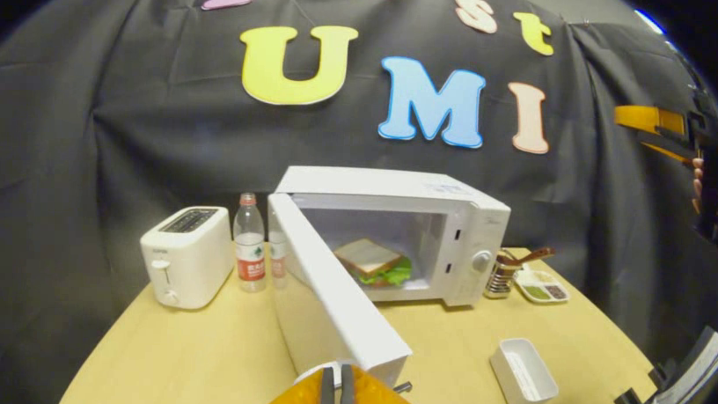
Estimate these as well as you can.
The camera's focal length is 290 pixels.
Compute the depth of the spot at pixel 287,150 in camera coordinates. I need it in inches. 30.4 inches
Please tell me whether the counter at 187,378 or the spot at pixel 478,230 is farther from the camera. The spot at pixel 478,230
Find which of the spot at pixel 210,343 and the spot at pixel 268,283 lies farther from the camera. The spot at pixel 268,283
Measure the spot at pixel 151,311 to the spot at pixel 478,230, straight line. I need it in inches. 26.6 inches
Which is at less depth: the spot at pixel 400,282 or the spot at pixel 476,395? The spot at pixel 476,395
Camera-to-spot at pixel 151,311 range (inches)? 16.2 inches
